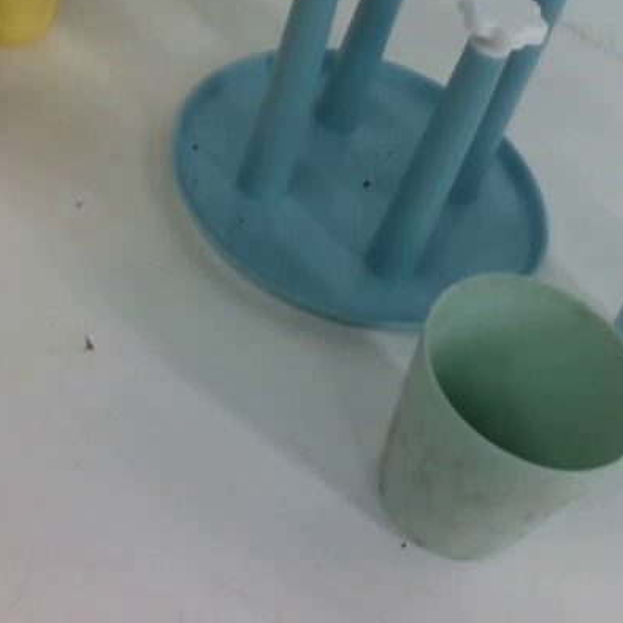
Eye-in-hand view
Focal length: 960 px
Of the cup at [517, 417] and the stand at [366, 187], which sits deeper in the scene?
the stand

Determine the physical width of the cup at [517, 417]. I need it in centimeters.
7.1 centimeters

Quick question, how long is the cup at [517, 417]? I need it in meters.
0.101 meters

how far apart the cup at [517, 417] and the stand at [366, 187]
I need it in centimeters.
15.8 centimeters

